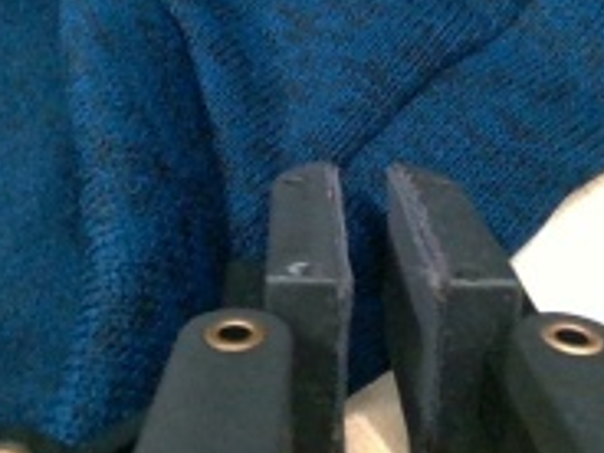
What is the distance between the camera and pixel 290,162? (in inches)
4.1 inches
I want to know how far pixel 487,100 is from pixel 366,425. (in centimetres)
5.2 centimetres
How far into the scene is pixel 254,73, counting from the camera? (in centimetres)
11.5 centimetres
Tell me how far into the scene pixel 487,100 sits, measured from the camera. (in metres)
0.109 metres
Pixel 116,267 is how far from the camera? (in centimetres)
9.1 centimetres
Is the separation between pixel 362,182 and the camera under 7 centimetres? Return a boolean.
false
